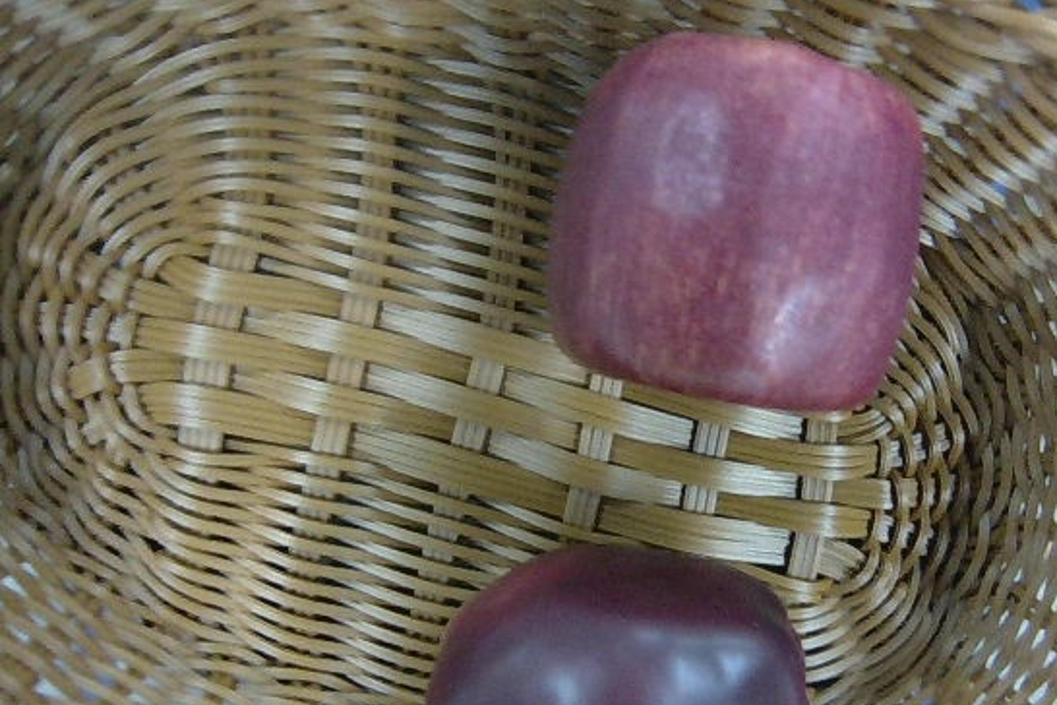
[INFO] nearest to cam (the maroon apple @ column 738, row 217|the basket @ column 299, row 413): maroon apple
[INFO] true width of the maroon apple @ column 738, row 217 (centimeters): 7.0
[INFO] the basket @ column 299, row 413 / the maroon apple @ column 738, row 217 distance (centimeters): 12.9
